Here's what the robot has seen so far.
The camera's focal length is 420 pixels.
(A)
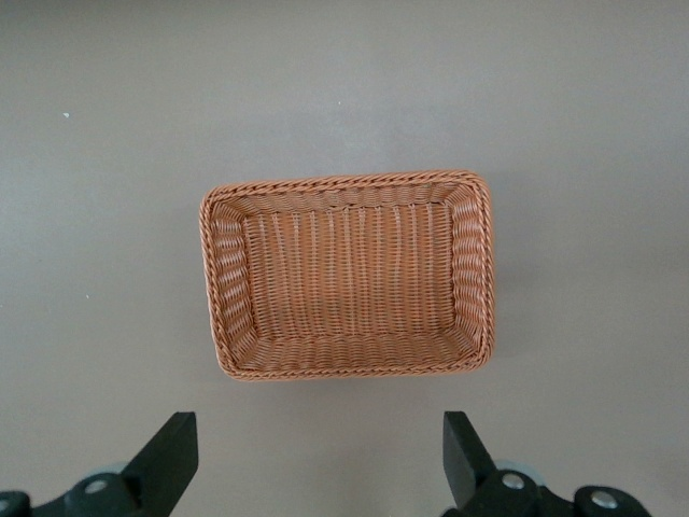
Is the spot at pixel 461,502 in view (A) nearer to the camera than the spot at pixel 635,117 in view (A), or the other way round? I'd say the spot at pixel 461,502 in view (A).
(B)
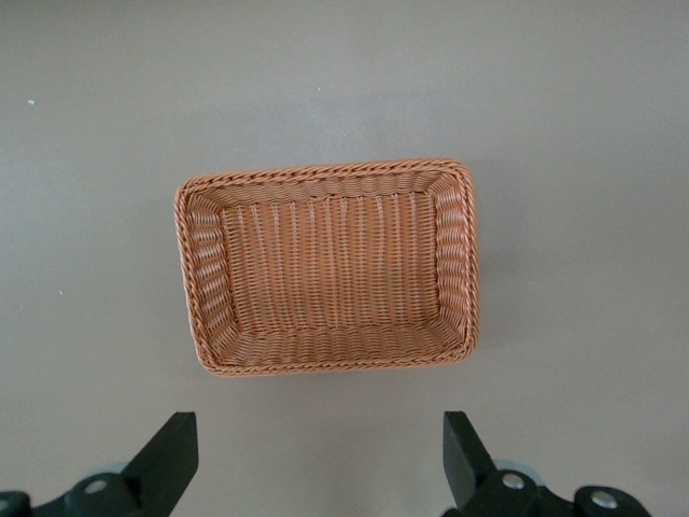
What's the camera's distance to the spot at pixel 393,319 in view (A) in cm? It's 56.0 cm away.
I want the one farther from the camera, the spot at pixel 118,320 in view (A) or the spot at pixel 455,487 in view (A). The spot at pixel 118,320 in view (A) is further away.
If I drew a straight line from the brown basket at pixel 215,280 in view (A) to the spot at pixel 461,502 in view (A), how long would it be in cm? Straight line: 42.9 cm.
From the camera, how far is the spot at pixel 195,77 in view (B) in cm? Roughly 50.4 cm from the viewpoint.
